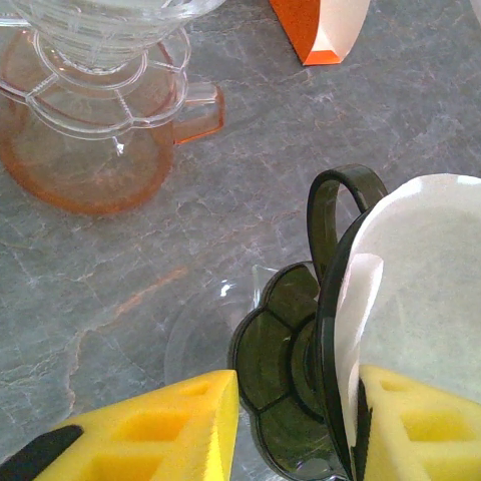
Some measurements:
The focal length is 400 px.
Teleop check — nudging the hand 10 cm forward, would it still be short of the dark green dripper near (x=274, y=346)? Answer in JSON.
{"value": false}
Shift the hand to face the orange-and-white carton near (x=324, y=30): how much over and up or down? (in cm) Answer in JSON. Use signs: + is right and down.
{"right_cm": 2.8, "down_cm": -9.1}
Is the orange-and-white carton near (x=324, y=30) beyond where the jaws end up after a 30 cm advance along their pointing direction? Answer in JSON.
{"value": true}
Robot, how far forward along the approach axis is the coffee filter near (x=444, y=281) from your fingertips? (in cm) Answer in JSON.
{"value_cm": 4.9}
